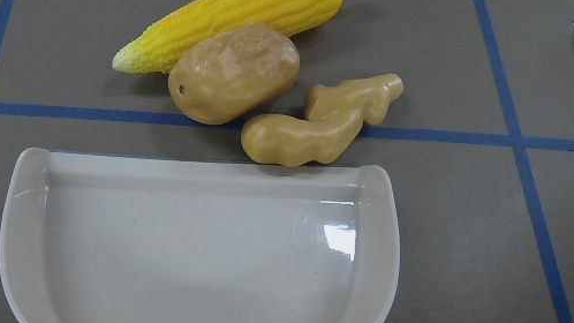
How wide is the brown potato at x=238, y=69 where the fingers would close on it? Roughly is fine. approx. 0.05m
